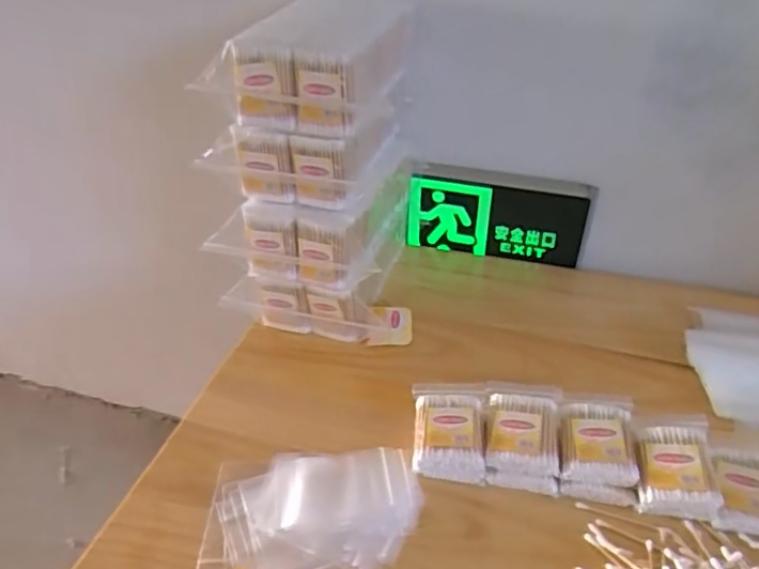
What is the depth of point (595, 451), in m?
0.51
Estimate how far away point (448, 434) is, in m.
0.53
